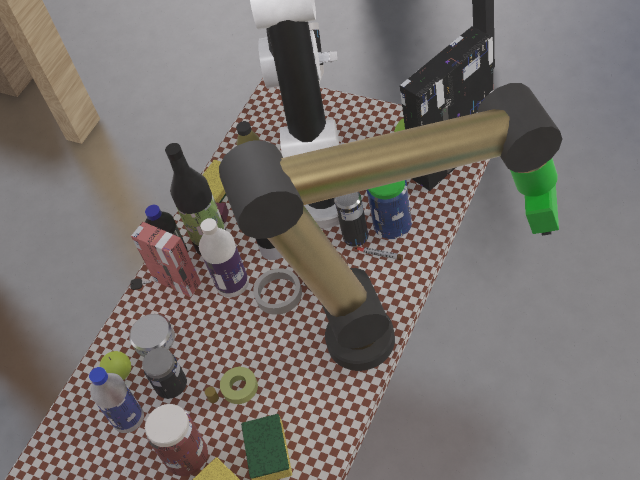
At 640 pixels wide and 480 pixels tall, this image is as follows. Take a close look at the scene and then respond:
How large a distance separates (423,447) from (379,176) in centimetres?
121.1

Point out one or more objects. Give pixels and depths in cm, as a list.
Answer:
- can [151, 333]: 190.5 cm
- jar [390, 209]: 190.7 cm

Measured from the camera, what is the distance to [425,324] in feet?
8.88

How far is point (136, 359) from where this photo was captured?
6.289ft

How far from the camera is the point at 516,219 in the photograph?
2.87m

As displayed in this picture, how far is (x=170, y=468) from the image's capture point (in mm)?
1730

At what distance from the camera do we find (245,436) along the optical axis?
1.74m

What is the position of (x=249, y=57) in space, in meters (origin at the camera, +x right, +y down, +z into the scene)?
(-0.251, -0.650, 3.465)

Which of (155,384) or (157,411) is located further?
(155,384)

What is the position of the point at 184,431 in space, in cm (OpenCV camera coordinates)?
(-23.0, 32.6, 165.6)

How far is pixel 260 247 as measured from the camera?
6.519 ft

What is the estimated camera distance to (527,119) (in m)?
1.53

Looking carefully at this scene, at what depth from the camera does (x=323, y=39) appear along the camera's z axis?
3.46 m

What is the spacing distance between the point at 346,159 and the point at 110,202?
1.85 metres

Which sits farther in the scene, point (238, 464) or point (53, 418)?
point (53, 418)

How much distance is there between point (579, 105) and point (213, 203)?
5.207 ft

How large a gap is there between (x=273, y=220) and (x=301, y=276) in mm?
207
